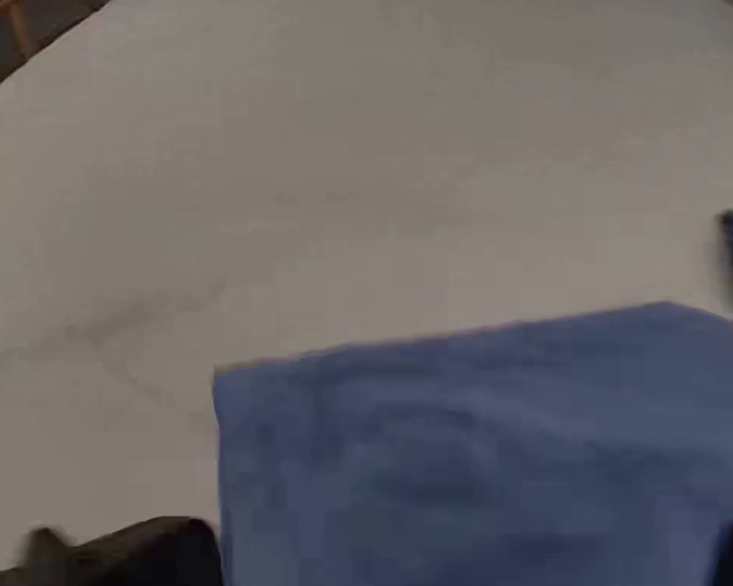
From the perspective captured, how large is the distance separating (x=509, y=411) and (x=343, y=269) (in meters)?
0.087

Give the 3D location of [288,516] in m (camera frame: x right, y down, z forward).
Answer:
(-0.029, 0.072, 0.133)

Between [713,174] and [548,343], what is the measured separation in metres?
0.181

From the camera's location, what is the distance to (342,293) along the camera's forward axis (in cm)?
17.5

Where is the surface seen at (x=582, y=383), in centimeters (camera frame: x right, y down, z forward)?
(7.8, 3.4, 14.4)

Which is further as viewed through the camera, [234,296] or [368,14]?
[368,14]

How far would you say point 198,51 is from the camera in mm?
355

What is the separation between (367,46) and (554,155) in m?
0.190

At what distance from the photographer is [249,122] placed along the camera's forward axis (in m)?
0.262

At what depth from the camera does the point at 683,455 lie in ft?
0.403

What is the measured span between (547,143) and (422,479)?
193 millimetres

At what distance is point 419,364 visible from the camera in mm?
152

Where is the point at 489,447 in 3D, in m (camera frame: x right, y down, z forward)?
(0.040, 0.053, 0.138)

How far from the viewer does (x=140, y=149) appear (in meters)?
0.263

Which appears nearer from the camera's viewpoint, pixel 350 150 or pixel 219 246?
pixel 219 246

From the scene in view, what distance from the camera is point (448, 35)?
1.075 ft

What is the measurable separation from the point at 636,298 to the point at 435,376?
0.092 meters

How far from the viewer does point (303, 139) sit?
0.243 metres

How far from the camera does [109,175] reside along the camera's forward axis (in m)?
0.251

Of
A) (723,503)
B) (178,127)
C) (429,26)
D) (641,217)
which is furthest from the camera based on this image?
(429,26)

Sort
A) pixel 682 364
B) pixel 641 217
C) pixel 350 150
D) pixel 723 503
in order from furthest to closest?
pixel 350 150 > pixel 641 217 > pixel 682 364 > pixel 723 503

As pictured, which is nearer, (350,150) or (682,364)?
(682,364)

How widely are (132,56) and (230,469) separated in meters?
0.434
